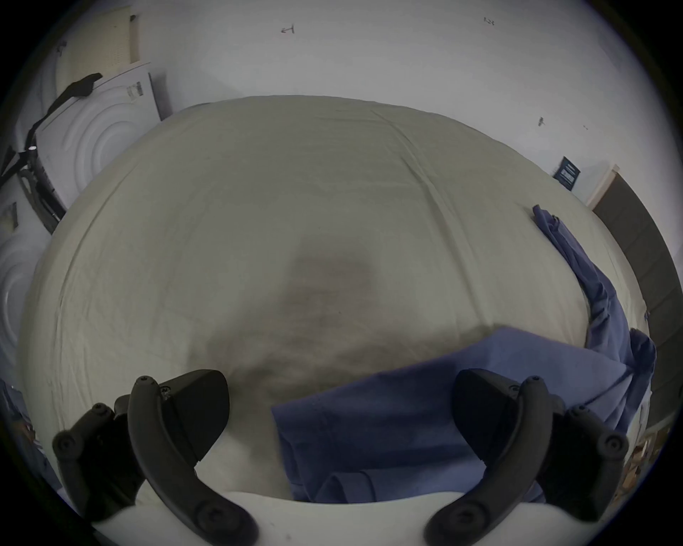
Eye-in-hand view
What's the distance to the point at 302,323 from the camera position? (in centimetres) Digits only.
9.8

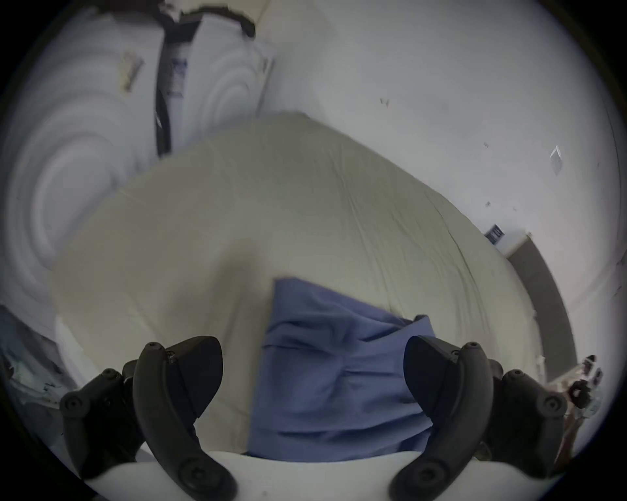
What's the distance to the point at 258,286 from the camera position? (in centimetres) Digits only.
21.0

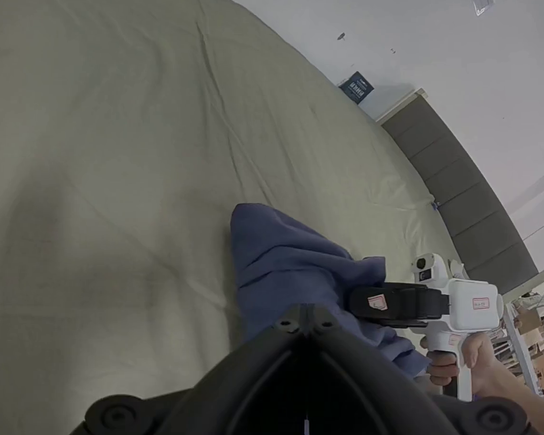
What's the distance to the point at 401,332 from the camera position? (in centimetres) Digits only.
38.7

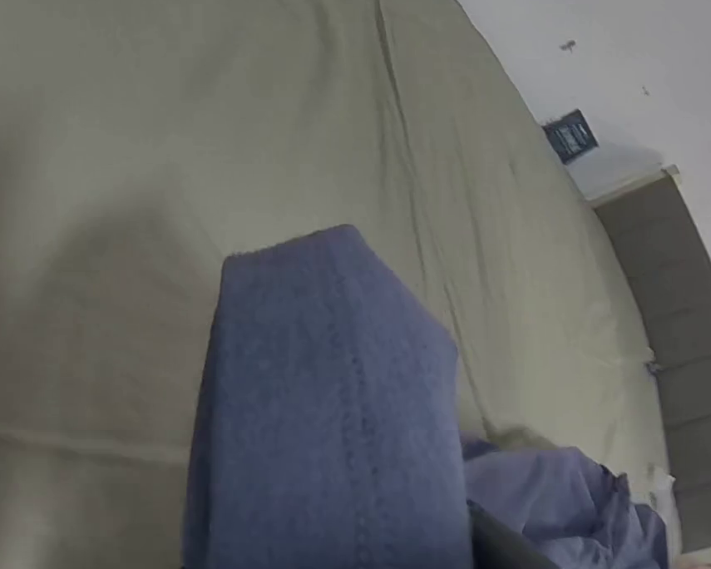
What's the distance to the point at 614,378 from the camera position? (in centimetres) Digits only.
78.9

